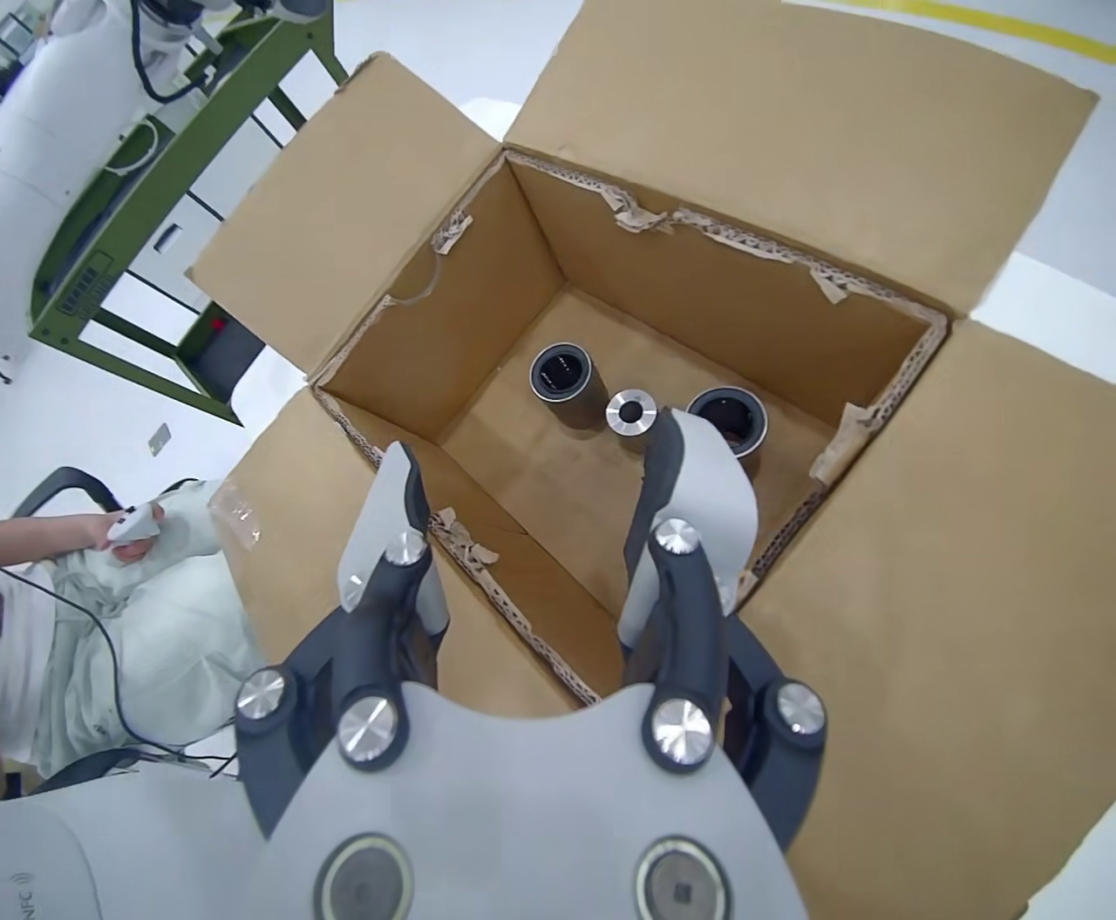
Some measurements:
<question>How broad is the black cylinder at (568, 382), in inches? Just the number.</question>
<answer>1.8</answer>
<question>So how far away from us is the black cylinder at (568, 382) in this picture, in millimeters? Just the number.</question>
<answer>340</answer>
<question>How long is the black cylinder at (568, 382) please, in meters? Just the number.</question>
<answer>0.077</answer>
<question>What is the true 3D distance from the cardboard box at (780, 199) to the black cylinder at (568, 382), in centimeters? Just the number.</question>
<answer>18.8</answer>
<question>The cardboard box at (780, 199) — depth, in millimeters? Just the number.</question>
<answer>196</answer>
